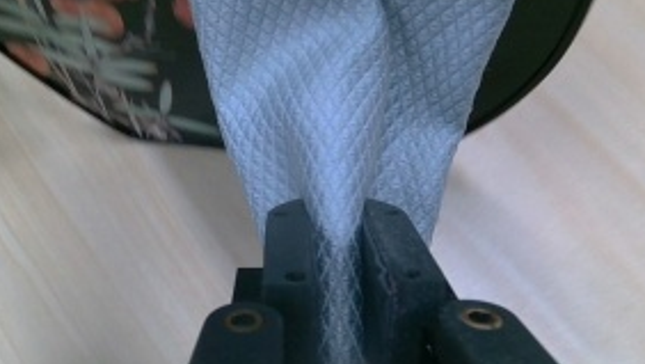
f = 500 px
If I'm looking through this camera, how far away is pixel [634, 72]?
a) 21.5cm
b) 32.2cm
a

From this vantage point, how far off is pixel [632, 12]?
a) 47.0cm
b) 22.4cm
b

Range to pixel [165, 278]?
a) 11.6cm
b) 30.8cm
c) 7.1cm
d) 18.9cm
d

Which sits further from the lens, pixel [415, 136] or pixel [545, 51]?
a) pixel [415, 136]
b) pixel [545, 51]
b

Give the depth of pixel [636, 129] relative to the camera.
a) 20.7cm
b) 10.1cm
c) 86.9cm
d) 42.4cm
a

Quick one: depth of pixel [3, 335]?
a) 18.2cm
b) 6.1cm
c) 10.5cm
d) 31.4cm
a

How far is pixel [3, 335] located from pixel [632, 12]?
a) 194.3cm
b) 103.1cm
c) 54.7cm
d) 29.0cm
d

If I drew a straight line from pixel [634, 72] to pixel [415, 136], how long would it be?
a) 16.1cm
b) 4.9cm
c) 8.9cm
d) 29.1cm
a

